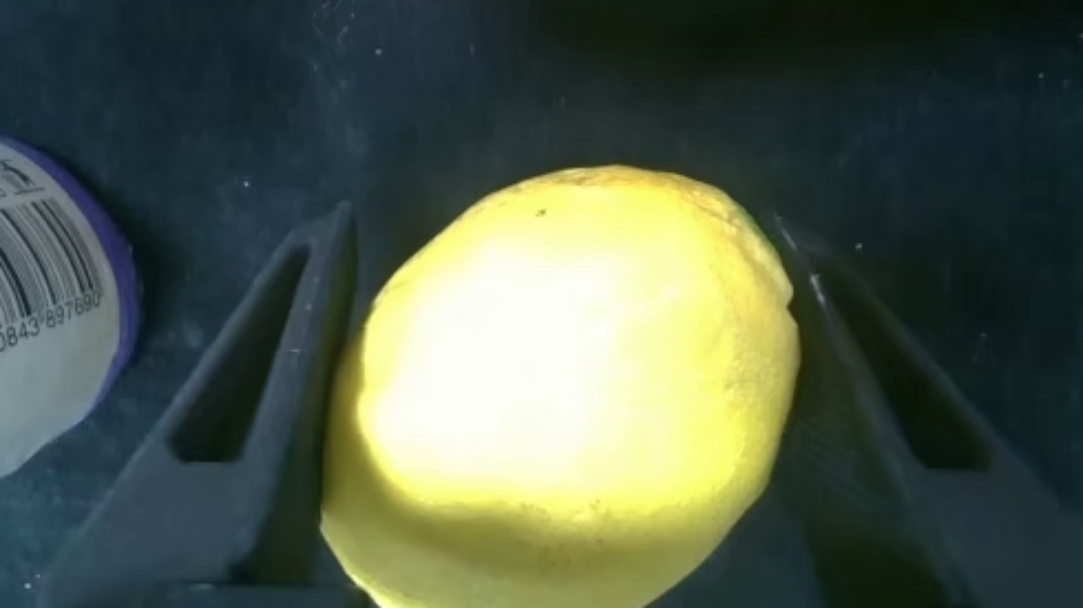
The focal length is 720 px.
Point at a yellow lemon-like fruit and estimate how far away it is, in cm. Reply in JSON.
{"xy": [566, 385], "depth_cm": 8.3}
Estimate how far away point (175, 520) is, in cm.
7.0
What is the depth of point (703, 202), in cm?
9.8
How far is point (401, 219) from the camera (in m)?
0.134
